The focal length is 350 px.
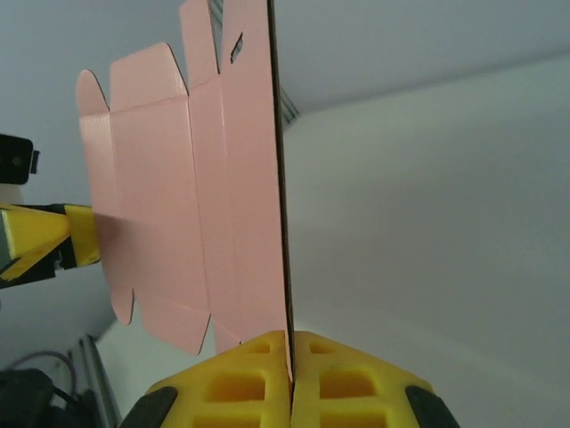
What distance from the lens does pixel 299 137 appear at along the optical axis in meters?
0.803

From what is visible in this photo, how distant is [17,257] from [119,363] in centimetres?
44.2

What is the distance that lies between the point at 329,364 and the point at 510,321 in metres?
0.265

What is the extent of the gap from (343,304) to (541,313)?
0.183 m

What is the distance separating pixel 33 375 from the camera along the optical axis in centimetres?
44.8

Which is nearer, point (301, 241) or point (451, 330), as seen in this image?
point (451, 330)

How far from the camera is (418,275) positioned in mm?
352

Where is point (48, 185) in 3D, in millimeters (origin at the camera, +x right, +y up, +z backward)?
(-477, 57, -691)

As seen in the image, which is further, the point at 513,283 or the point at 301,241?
the point at 301,241

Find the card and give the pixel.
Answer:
(196, 196)

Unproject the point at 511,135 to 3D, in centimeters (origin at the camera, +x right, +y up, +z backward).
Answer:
(26.5, 9.1, -40.5)

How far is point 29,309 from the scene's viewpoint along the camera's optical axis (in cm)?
69.6

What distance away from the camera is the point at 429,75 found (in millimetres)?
639

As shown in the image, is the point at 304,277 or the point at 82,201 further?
the point at 82,201

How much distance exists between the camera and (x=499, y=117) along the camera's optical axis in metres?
0.441

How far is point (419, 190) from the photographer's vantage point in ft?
1.436

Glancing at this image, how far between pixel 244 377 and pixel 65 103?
2.616 ft

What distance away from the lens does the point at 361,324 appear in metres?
0.354
